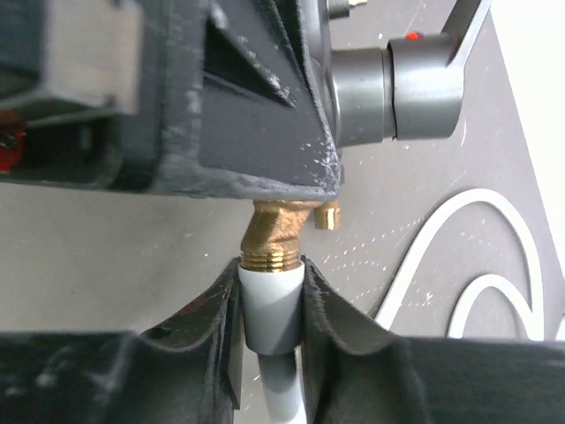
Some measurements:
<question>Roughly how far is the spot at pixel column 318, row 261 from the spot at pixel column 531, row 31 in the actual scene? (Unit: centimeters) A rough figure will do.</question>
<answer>53 cm</answer>
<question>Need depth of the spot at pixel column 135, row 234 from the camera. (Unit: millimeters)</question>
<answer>192 mm</answer>
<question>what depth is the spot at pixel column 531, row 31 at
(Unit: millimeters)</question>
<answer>518 mm</answer>
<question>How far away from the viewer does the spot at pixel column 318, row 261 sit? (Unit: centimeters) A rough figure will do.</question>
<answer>27 cm</answer>
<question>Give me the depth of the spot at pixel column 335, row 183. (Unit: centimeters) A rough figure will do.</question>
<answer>10 cm</answer>
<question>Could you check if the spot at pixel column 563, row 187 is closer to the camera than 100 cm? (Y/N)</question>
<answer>Y</answer>
